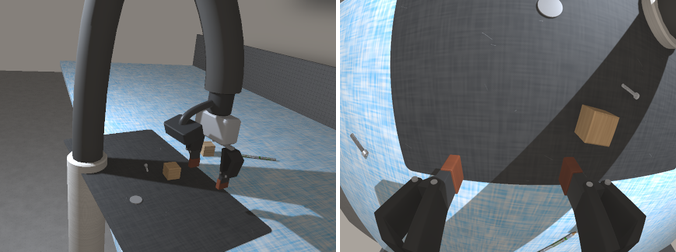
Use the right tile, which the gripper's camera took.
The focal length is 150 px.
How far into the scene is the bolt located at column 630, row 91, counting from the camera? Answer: 13 cm.
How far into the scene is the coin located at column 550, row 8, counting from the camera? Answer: 11 cm.
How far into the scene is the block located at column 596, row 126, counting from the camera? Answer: 12 cm.
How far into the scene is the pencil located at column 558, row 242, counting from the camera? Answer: 22 cm.
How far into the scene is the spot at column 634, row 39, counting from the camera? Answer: 11 cm.
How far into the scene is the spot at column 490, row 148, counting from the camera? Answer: 16 cm.
